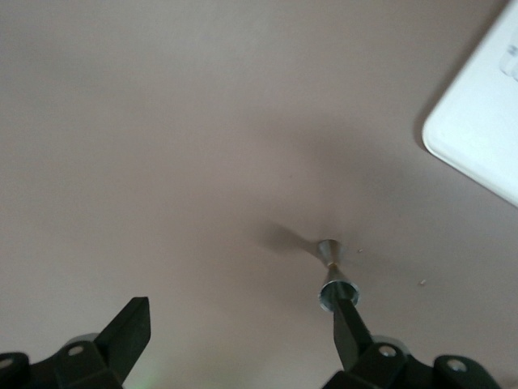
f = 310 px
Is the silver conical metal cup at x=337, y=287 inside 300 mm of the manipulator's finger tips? yes
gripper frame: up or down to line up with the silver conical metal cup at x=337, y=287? down
